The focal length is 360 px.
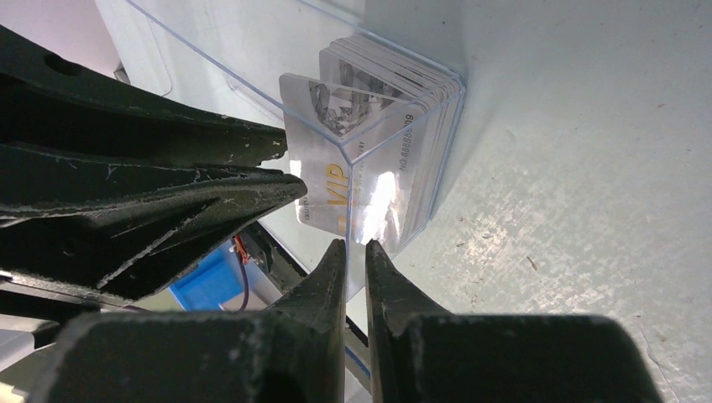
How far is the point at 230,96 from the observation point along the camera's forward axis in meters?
0.293

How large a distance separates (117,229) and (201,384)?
0.359 feet

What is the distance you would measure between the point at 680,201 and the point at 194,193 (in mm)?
147

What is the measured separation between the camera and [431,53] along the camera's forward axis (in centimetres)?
13.7

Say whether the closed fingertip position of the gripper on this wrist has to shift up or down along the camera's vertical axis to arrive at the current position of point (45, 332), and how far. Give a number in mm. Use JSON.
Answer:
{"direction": "down", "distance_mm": 27}

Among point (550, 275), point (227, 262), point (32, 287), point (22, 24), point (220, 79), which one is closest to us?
point (32, 287)

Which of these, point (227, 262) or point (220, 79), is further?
point (227, 262)

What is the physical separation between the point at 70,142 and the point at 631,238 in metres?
0.187

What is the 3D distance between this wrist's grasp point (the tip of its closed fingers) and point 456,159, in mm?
56

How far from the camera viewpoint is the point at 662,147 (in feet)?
0.328

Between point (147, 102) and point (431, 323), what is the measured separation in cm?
12.7

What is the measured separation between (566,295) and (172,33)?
346 millimetres

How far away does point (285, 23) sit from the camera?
0.190 m

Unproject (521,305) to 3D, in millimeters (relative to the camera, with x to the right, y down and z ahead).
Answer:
(80, 50, 176)

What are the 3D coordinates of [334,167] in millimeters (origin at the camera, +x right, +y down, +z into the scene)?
(-10, -15, 152)

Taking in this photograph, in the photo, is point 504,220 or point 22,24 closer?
point 504,220

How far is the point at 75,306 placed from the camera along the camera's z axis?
126mm

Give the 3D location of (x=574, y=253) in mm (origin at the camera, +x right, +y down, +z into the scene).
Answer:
(84, 20, 139)

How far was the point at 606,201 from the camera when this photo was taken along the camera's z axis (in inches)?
4.69

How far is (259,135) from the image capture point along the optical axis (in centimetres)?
14.4

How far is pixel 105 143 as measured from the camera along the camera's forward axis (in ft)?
0.396

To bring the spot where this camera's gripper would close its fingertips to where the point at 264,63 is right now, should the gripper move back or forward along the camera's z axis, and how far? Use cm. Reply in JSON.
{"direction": "forward", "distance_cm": 7.9}

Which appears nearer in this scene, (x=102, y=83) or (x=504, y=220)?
(x=102, y=83)

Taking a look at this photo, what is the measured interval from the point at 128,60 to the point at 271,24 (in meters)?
0.385

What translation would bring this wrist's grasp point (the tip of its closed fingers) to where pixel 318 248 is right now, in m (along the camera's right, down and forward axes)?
(-0.037, 0.025, 0.183)

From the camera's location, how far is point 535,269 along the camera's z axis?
15.7 centimetres

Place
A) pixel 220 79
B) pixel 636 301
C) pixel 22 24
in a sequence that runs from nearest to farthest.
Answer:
pixel 636 301, pixel 220 79, pixel 22 24
